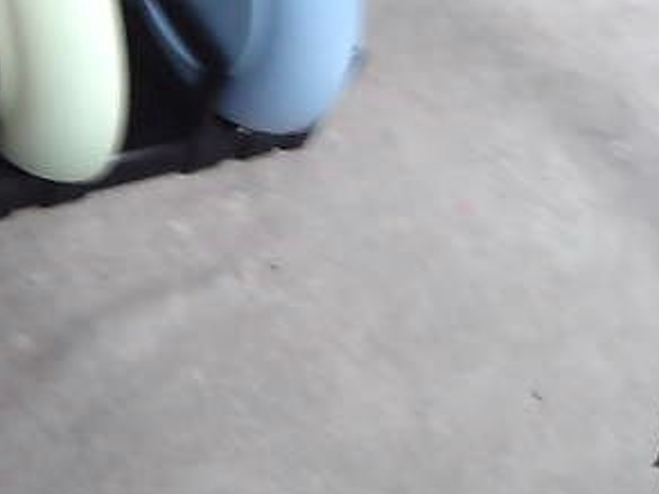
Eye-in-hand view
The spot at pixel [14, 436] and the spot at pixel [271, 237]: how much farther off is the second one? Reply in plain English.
Around 0.138 m, I think.

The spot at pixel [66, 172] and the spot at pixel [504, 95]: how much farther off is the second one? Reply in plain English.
Around 0.321 m, I think.

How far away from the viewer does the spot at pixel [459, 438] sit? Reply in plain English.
The depth is 0.539 m.

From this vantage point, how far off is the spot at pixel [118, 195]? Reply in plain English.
Somewhere near 0.532 m.

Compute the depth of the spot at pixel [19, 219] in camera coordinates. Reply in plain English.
It's 0.493 m away.

